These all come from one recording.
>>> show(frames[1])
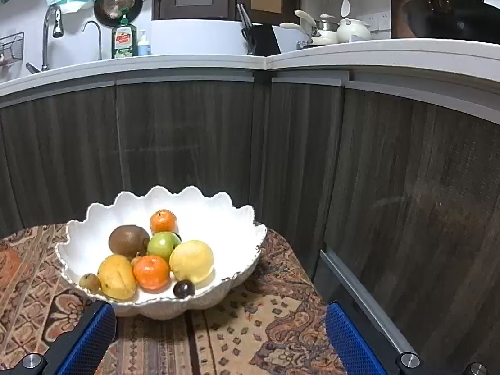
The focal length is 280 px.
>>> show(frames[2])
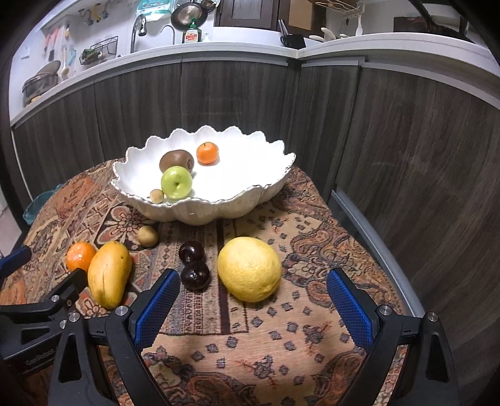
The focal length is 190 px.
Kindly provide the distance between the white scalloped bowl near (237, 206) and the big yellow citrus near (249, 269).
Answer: I'd say 3.1 inches.
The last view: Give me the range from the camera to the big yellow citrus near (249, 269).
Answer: About 5.6 inches.
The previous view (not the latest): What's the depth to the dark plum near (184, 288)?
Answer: Looks like 12.7 inches.
